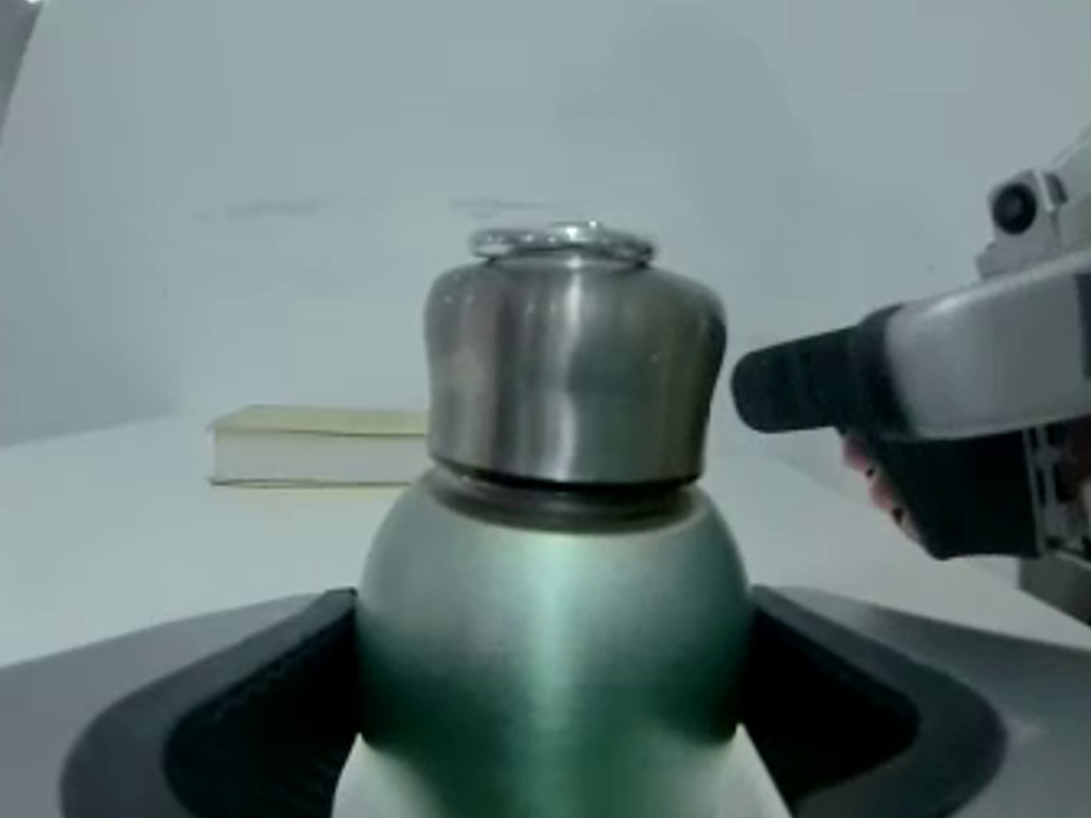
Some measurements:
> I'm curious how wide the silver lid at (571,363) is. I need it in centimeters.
That'd be about 5.3 cm.
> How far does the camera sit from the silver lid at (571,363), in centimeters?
I'd estimate 7.5 cm.
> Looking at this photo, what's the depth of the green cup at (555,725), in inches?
I'd say 2.6 in.
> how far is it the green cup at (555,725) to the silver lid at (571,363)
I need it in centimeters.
~5.7 cm
